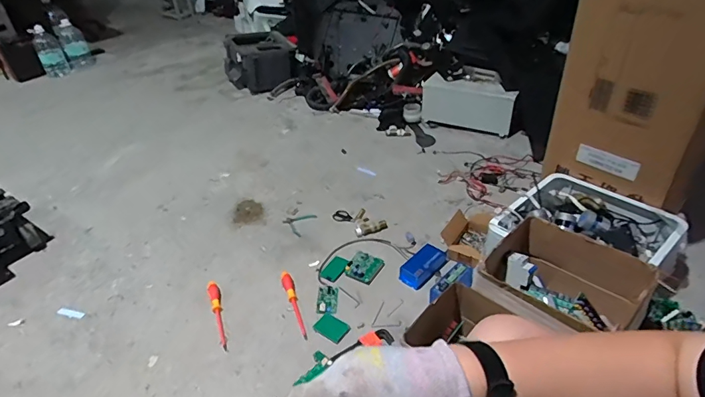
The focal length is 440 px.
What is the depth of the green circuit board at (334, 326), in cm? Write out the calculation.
Opposite edges: (318, 319), (345, 335)
Real size across the view ≈ 9.2 cm
Size in the image = √((345 - 318)² + (335 - 319)²) = 31 px
Depth = focal length · real size / size in the image = 440 · 9.2 / 31 = 130.6 cm
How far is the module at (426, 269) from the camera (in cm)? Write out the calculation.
Opposite edges: (404, 283), (439, 249)
Real size across the view ≈ 16.3 cm
Size in the image = √((439 - 404)² + (283 - 249)²) = 49 px
Depth = focal length · real size / size in the image = 440 · 16.3 / 49 = 146.4 cm
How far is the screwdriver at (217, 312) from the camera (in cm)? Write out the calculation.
Opposite edges: (210, 281), (227, 350)
Real size across the view ≈ 21.5 cm
Size in the image = √((227 - 210)² + (350 - 281)²) = 71 px
Depth = focal length · real size / size in the image = 440 · 21.5 / 71 = 133.2 cm
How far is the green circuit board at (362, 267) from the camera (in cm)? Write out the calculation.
Opposite edges: (349, 261), (378, 273)
Real size across the view ≈ 10.5 cm
Size in the image = √((378 - 349)² + (273 - 261)²) = 31 px
Depth = focal length · real size / size in the image = 440 · 10.5 / 31 = 149.0 cm
